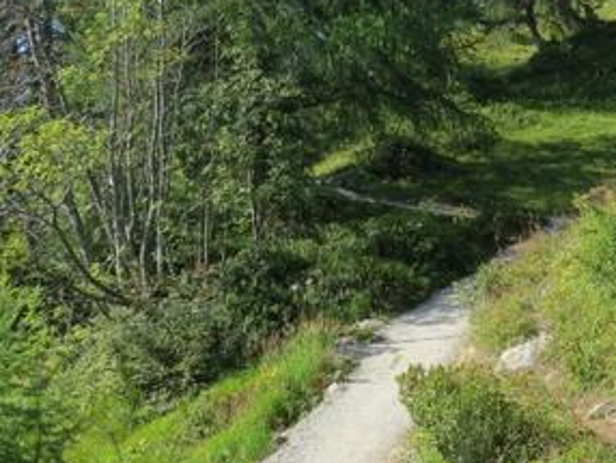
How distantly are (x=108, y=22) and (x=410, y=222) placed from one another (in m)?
6.93

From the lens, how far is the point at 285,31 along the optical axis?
58.5 ft

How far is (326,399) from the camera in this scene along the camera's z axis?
12.0 meters

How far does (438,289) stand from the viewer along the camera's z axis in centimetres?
1622

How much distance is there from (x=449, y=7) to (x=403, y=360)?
1221 cm

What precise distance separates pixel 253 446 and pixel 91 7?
32.1 ft

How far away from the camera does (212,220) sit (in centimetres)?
1743

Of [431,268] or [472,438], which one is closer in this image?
[472,438]

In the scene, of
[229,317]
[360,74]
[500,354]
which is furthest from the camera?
[360,74]

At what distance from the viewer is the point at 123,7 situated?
15805 mm

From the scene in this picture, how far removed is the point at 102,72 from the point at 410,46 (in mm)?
6865

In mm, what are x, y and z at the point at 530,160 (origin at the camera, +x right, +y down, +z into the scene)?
(6472, -2052, 24183)

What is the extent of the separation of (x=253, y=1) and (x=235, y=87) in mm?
2089

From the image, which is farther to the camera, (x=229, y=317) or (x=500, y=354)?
(x=229, y=317)

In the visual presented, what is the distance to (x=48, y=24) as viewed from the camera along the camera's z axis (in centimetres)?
1884

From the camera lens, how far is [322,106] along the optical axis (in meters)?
19.2

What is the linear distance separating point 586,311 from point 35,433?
584 centimetres

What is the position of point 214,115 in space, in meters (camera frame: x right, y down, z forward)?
(-1.78, -2.23, 17.21)

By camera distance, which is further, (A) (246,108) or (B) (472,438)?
(A) (246,108)

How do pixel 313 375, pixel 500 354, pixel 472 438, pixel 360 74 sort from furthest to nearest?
1. pixel 360 74
2. pixel 313 375
3. pixel 500 354
4. pixel 472 438

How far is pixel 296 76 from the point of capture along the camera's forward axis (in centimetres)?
1806

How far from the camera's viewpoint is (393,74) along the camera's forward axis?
764 inches

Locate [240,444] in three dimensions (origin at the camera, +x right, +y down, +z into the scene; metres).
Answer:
(-0.88, 2.81, 11.02)
